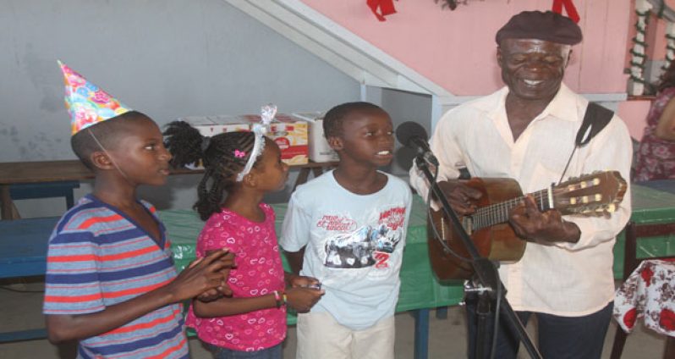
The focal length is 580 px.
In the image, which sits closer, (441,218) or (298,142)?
(441,218)

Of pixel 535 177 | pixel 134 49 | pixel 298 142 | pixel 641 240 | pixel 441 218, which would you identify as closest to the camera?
pixel 535 177

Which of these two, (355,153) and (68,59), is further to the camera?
(68,59)

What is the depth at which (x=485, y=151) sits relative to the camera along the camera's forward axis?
198 centimetres

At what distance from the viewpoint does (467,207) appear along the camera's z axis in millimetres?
2070

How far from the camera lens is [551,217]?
156 centimetres

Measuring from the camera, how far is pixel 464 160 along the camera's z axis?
2143 mm

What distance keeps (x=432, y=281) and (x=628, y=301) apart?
3.02 feet

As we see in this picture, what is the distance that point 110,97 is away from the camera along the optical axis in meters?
1.65

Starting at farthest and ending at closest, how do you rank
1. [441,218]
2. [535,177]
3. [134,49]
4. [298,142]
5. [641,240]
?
[134,49]
[298,142]
[641,240]
[441,218]
[535,177]

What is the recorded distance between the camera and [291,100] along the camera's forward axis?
5715 mm

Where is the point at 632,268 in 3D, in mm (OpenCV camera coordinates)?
(1389, 421, 2713)

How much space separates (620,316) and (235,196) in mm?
1995

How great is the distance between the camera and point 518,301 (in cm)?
188

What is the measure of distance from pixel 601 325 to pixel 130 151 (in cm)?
155

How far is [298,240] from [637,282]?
1684 millimetres

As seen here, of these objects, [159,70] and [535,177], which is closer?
[535,177]

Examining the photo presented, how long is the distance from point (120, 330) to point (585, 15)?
400 centimetres

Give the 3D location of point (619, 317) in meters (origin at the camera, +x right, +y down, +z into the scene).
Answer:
(1.36, 0.67, 2.78)

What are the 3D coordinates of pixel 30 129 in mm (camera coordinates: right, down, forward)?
(-2705, -437, 5078)

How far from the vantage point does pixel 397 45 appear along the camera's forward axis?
4.04m

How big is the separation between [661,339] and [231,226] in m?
3.00

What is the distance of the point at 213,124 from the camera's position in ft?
13.4
